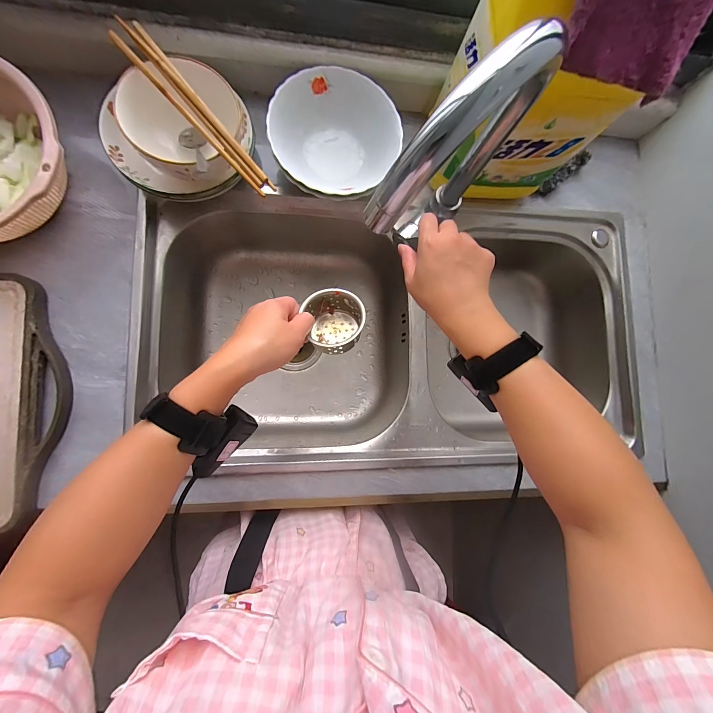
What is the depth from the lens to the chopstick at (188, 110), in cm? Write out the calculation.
Edge pixels: (115, 17), (274, 193)
Real span across the view: about 26.4 cm
Apparent span = sqrt((274 - 115)^2 + (193 - 17)^2) = 237 px
Focal length: about 320 px
Distance from the camera = focal length * real span / apparent span = 320 * 26.4 / 237 = 35.6 cm
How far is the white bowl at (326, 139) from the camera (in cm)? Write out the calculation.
Edge pixels: (266, 131), (403, 131)
Real span across the view: about 19.0 cm
Apparent span = 403 - 266 = 137 px
Distance from the camera = focal length * real span / apparent span = 320 * 19.0 / 137 = 44.4 cm
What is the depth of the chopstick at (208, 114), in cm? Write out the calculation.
Edge pixels: (131, 22), (269, 190)
Real span across the view: about 24.1 cm
Apparent span = sqrt((269 - 131)^2 + (190 - 22)^2) = 217 px
Distance from the camera = focal length * real span / apparent span = 320 * 24.1 / 217 = 35.5 cm
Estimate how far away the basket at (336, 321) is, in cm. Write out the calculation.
Edge pixels: (299, 310), (365, 310)
Real span across the view: about 7.7 cm
Apparent span = 365 - 299 = 66 px
Distance from the camera = focal length * real span / apparent span = 320 * 7.7 / 66 = 37.3 cm
